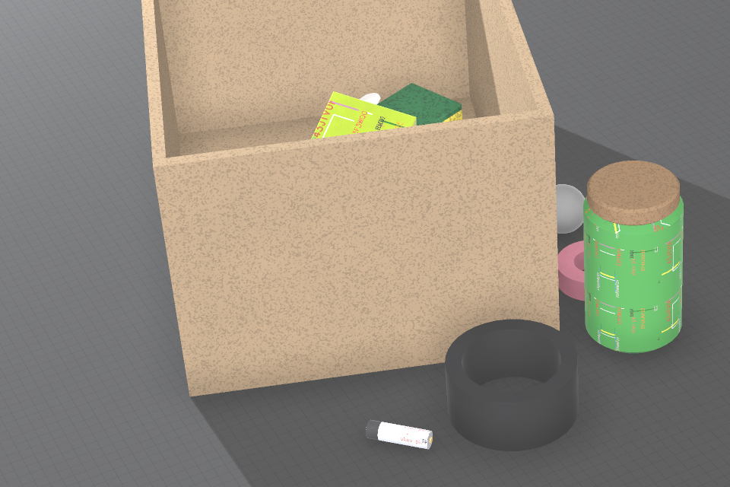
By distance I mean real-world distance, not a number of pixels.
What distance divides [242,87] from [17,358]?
0.379 metres

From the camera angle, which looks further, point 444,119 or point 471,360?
point 444,119

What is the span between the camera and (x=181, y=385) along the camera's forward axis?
1.680 m

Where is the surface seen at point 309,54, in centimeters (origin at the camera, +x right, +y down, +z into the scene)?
(-5.1, -17.6, 195.1)

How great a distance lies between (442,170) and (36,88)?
0.643m

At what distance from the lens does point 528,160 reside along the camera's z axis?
1577mm

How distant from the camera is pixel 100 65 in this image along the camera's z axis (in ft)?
6.907

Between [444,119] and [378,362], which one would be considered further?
[444,119]

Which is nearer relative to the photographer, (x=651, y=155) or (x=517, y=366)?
(x=517, y=366)

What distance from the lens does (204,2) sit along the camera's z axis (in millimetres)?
1907

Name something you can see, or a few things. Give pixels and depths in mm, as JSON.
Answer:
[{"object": "battery", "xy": [399, 434], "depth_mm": 1593}]

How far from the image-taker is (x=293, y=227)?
1.586 metres

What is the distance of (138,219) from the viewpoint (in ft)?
6.158

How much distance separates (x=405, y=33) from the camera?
1.950m

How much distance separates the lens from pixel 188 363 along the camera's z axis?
1648mm

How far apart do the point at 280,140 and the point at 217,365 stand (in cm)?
36.6

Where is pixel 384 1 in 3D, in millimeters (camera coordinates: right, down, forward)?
(18, -223, 1928)

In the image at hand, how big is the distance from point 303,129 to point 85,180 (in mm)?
210
